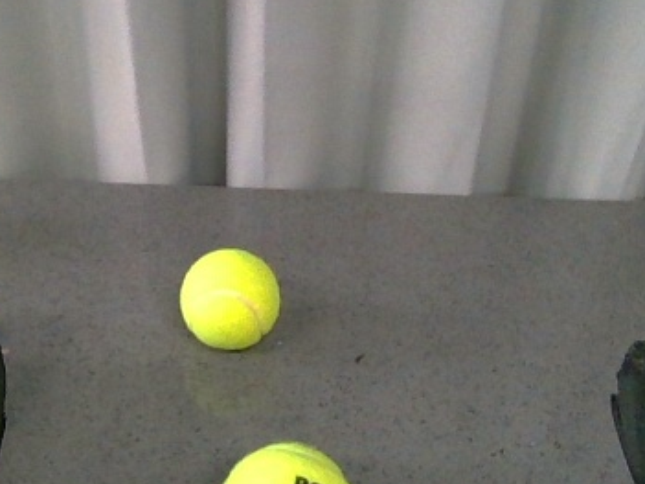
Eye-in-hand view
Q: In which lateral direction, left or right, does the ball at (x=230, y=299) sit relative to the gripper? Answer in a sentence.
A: The side of the gripper that the ball at (x=230, y=299) is on is the left.
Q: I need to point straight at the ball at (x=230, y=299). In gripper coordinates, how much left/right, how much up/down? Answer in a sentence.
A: In the end effector's frame, pointing the fingers straight at the ball at (x=230, y=299) calls for a shift of 14 mm to the left and 225 mm down.
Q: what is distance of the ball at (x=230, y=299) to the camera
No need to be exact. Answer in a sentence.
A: From the lens, the ball at (x=230, y=299) is about 471 mm away.
